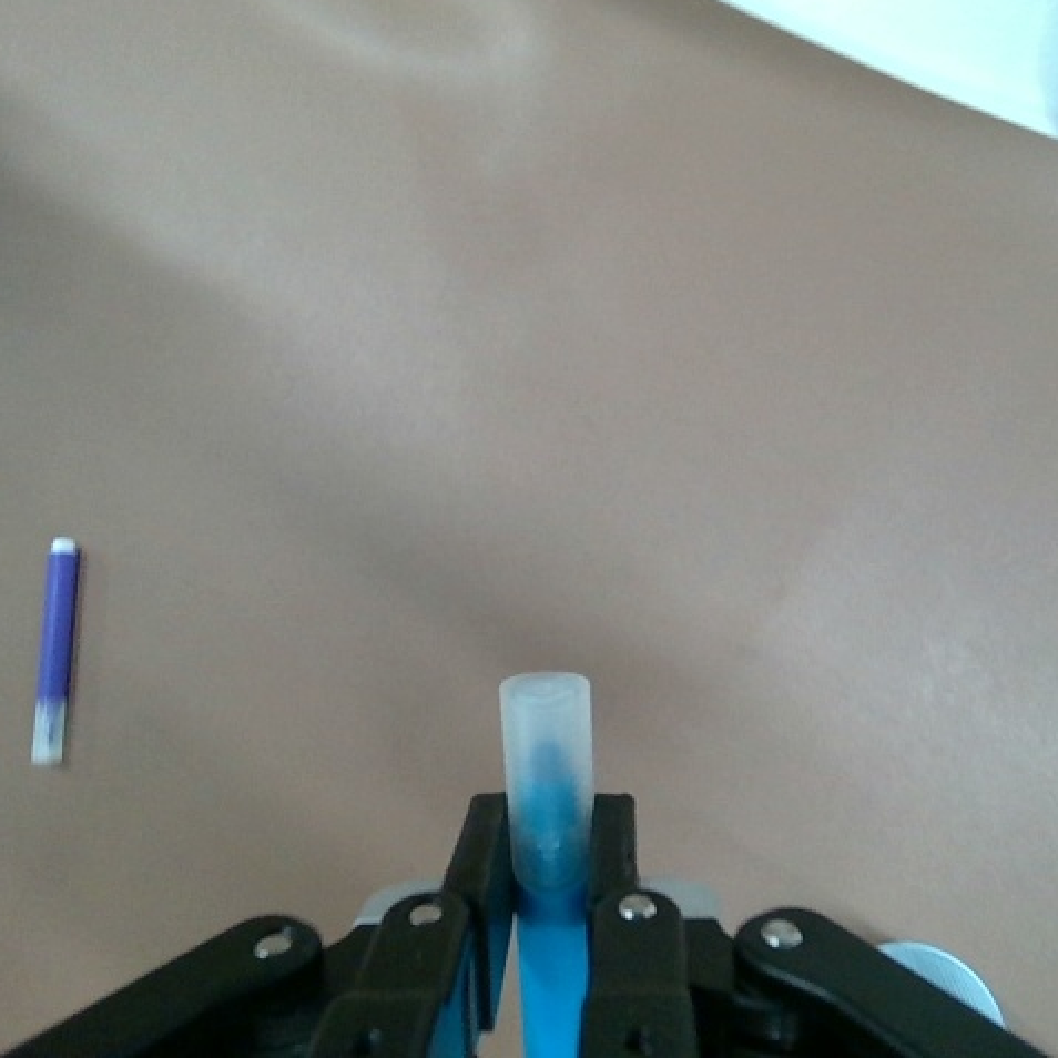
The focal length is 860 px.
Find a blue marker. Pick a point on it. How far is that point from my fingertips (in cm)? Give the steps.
Where the fingertips would meet: at (551, 841), depth ≈ 16.4 cm
Blue marker: at (63, 564), depth ≈ 52.2 cm
Forward = object depth - fingertip depth = 52.2 - 16.4 = 35.8 cm
Right of the fingertips ≈ -32.3 cm
Down from the fingertips ≈ -3.8 cm
Total distance = sqrt(forward^2 + right^2 + down^2) = sqrt(35.8^2 + (-32.3)^2 + (-3.8)^2) = 48.4 cm
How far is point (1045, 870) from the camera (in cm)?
40.9
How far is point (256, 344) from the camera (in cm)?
52.8
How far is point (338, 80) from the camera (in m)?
0.54
